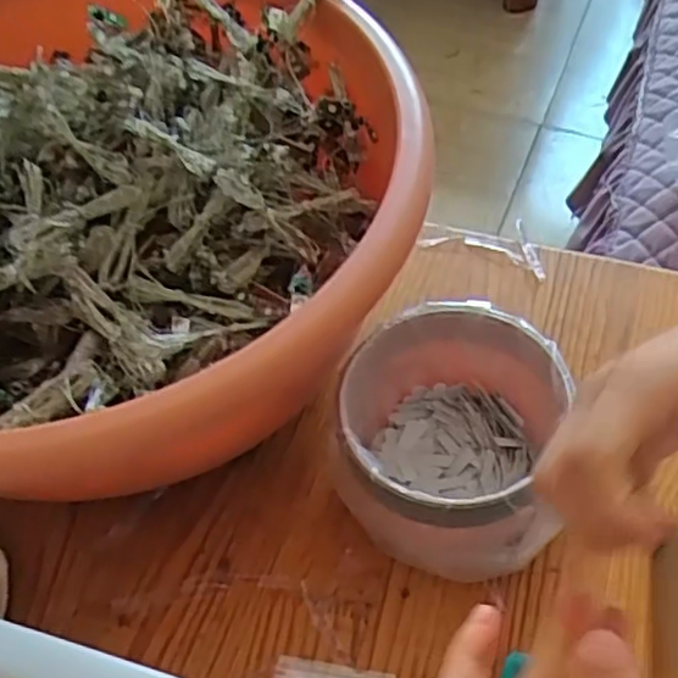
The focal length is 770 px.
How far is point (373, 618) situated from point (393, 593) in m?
0.017

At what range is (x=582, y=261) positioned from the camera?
0.524 meters

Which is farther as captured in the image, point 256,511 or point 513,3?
point 513,3

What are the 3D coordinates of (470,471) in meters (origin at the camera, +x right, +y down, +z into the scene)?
(0.072, 0.073, 0.409)

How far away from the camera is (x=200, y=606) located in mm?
398

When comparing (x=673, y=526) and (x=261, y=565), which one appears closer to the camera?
(x=673, y=526)

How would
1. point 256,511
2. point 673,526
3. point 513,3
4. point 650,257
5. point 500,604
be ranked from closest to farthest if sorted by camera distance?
point 673,526 → point 500,604 → point 256,511 → point 650,257 → point 513,3

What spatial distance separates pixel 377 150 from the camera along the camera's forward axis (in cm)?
45.7

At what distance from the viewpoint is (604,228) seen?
72.8 centimetres

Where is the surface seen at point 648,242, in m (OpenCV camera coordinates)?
(0.278, -0.087, 0.672)

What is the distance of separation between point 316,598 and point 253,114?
26.1 cm

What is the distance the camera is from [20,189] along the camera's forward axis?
16.77 inches

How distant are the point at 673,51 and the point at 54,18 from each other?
628 mm

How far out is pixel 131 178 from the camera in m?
0.415

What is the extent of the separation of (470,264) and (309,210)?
0.484ft

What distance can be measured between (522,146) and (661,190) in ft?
2.643

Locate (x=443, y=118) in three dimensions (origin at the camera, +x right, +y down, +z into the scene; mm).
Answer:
(201, -404, 1481)

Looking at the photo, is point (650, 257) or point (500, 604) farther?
point (650, 257)

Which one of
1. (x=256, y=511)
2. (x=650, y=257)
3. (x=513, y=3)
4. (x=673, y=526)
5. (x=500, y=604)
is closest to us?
(x=673, y=526)

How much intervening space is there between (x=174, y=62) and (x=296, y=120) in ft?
0.221

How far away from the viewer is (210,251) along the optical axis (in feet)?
1.362

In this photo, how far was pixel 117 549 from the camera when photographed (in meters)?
0.423

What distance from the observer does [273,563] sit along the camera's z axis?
409 millimetres
